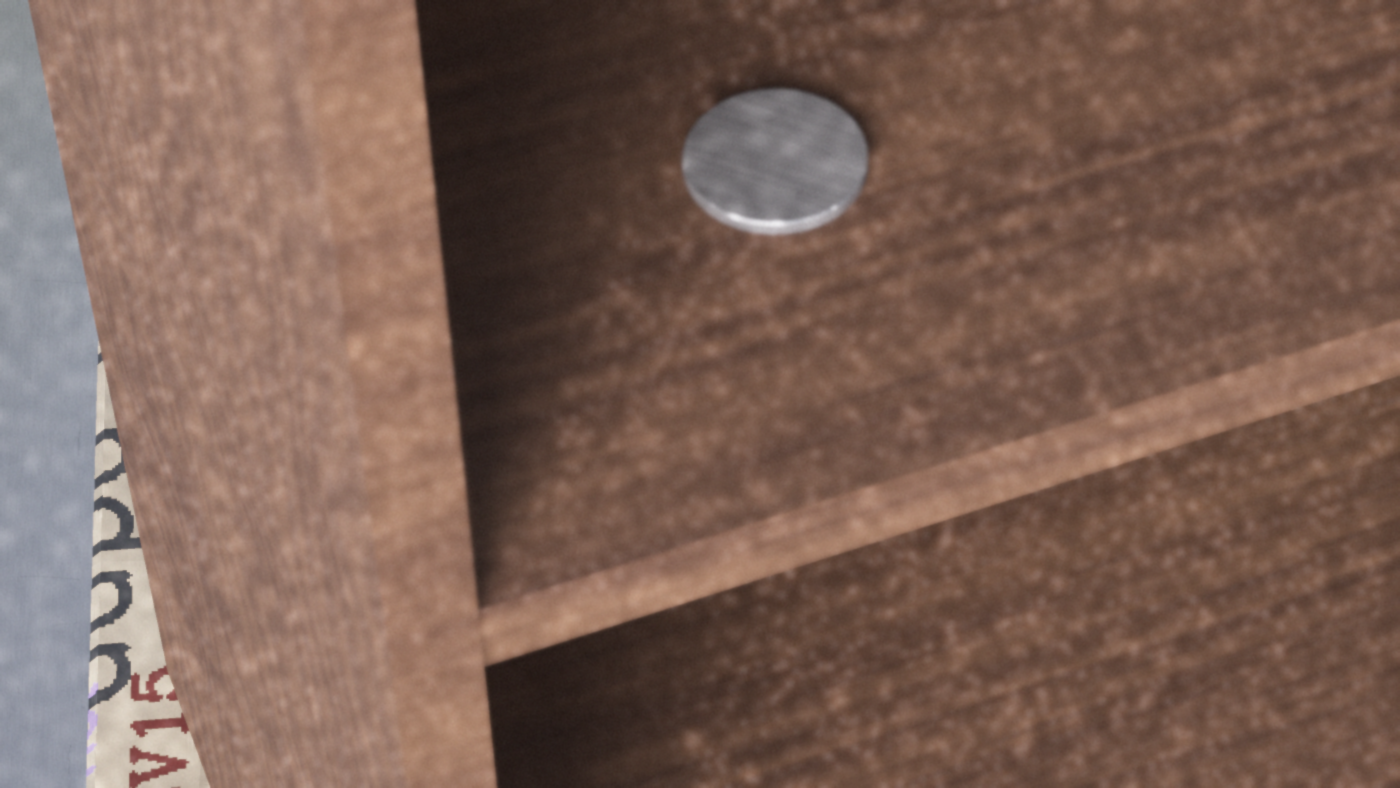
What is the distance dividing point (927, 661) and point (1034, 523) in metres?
0.032

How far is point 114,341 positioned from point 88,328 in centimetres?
120.1

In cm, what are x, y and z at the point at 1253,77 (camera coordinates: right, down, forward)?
(7.0, -4.0, 50.9)

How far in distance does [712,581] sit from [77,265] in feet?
4.801

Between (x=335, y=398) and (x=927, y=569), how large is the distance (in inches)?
8.20

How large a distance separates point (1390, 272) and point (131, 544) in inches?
15.33

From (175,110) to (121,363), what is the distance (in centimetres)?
19.3

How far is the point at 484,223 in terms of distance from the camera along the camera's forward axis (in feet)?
1.626

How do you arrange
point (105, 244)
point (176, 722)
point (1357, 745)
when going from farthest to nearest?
1. point (176, 722)
2. point (105, 244)
3. point (1357, 745)

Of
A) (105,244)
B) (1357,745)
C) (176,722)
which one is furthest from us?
(176,722)

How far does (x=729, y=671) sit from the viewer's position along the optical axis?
61.7 centimetres

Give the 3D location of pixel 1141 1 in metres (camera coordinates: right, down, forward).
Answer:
(0.057, -0.051, 0.518)

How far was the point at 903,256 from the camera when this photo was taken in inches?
19.32

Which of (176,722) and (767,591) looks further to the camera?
(176,722)

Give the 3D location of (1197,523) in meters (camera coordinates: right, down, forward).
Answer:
(0.078, 0.020, 0.633)

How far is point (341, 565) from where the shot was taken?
1.558 ft

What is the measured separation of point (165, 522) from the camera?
2.290ft

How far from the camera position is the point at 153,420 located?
66.1 cm

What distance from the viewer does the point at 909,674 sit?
0.616 meters

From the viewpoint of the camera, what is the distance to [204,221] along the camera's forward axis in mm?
506

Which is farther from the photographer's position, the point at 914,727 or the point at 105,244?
the point at 105,244

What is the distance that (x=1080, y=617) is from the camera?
622 millimetres
